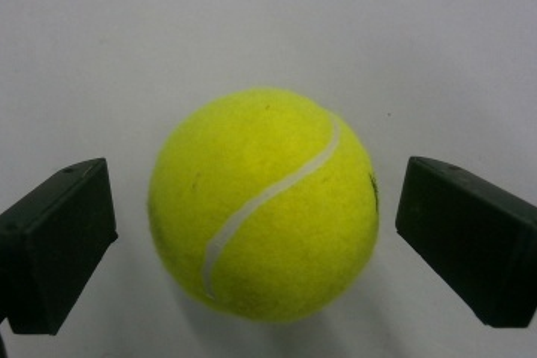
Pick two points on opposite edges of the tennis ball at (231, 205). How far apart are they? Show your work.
True size ≈ 5.8 cm
Edges: (148, 205), (376, 205)
Apparent size = 376 − 148 = 228 px
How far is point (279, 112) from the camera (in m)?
0.078
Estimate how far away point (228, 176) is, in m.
0.072
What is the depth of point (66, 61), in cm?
14.7
